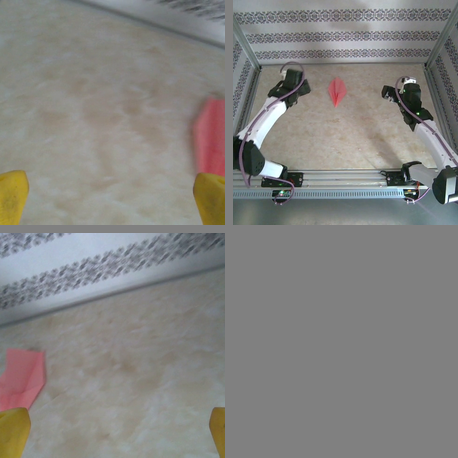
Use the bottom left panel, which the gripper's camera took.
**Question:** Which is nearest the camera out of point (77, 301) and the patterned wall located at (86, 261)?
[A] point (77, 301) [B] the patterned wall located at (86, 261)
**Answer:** B

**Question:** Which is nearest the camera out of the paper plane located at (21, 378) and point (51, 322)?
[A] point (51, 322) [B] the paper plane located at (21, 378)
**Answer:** B

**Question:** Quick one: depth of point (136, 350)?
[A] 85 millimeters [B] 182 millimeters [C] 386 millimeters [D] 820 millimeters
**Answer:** C

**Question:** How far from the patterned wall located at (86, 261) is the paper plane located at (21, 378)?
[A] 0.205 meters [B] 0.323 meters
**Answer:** B

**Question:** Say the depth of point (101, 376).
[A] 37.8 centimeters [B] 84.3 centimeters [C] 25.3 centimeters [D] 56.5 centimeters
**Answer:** A

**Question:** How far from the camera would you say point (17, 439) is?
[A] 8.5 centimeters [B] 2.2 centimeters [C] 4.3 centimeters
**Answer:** A

